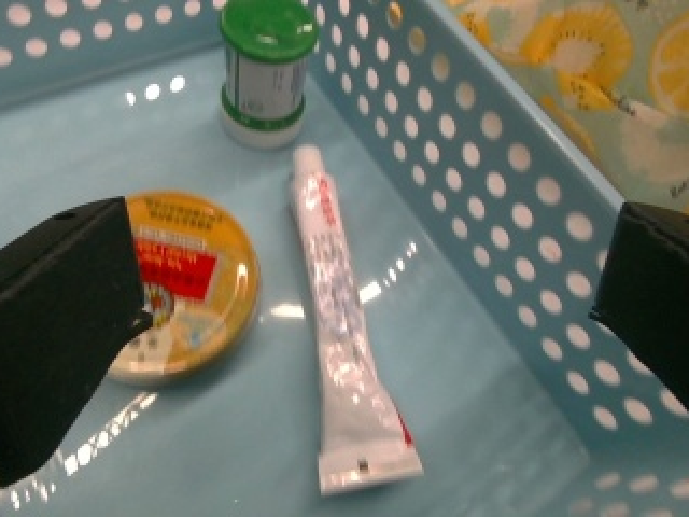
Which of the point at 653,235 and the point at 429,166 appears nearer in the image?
the point at 653,235

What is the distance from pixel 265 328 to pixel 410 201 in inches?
3.52

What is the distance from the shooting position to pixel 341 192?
0.222m

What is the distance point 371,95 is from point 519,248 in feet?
0.315

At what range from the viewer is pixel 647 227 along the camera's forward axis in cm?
7.7

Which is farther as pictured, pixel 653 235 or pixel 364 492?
pixel 364 492

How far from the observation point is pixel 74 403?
0.216 feet

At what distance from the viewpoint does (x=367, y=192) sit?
22.5cm

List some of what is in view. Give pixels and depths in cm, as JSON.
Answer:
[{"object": "green cap", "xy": [268, 22], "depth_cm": 18.5}, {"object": "white tube", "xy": [345, 332], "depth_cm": 17.2}, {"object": "round yellow tin", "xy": [194, 283], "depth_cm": 16.7}]

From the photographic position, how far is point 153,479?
15.9 centimetres

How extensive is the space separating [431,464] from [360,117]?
0.156 meters

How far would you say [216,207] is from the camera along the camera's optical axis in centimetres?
18.0

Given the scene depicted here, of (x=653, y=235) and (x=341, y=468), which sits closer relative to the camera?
(x=653, y=235)

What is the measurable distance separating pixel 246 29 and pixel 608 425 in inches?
7.96

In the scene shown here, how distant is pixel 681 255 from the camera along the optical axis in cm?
7.1

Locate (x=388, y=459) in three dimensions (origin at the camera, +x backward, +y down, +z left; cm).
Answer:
(-15.7, 6.8, -1.5)

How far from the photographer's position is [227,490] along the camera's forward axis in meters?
0.161

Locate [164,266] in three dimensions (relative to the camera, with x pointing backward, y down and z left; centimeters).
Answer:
(-16.8, 0.3, 6.5)
